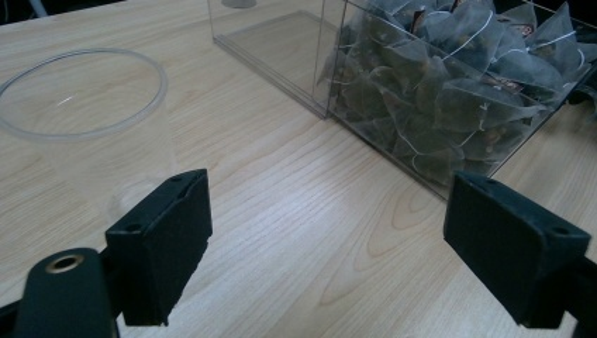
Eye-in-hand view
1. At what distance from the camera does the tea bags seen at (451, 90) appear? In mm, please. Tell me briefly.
About 188 mm.
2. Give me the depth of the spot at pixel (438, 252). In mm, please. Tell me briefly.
Estimated at 205 mm.
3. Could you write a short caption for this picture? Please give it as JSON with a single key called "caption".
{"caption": "An open robot gripper hovers over a light wooden table with a clear cup and a transparent box of mesh pouches."}
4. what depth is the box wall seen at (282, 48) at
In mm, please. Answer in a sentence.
It's 278 mm away.
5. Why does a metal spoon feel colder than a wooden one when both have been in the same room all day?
Metal conducts heat away from your hand much faster than wood does, so it feels colder even though both are at the same temperature.
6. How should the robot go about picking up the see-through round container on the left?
It should close its jaws gently around the sides, since thin clear plastic could bend or tip if squeezed or bumped too hard.
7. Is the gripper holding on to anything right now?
No, its dark jaws are open with nothing between them but a view of the tabletop.
